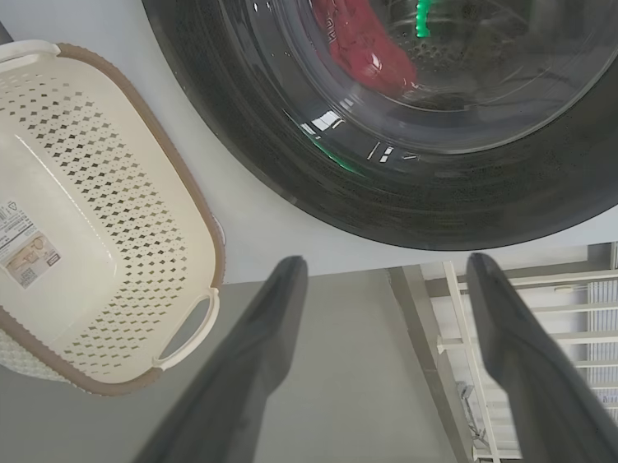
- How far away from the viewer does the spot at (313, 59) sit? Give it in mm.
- 404 millimeters
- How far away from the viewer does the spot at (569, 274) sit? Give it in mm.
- 1450 millimeters
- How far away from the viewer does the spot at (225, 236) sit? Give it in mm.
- 573 millimeters
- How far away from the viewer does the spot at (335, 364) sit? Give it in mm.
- 1130 millimeters
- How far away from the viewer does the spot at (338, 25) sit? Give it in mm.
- 433 millimeters
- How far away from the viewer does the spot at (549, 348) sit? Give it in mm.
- 61 millimeters
